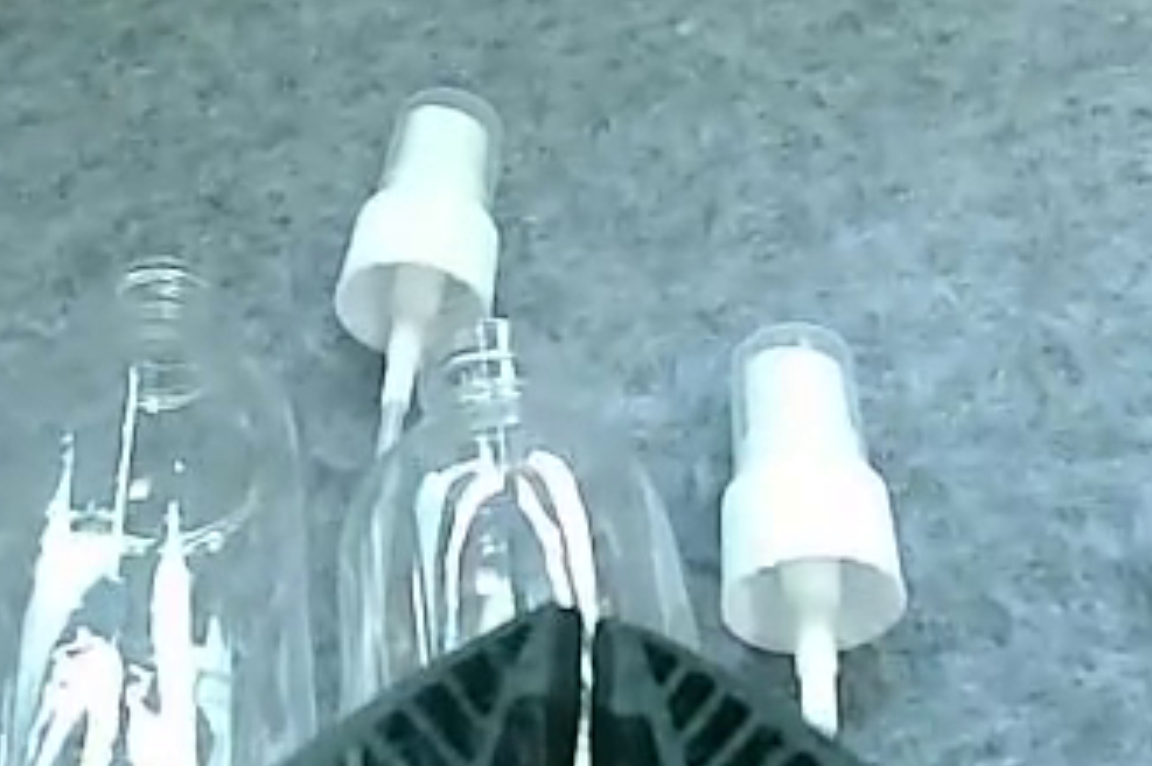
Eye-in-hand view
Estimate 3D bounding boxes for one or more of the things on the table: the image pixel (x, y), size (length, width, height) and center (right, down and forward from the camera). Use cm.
- white spray nozzle: [810, 564]; [5.6, 2.1, 2.1]; [3.1, 1.7, 20.4] cm

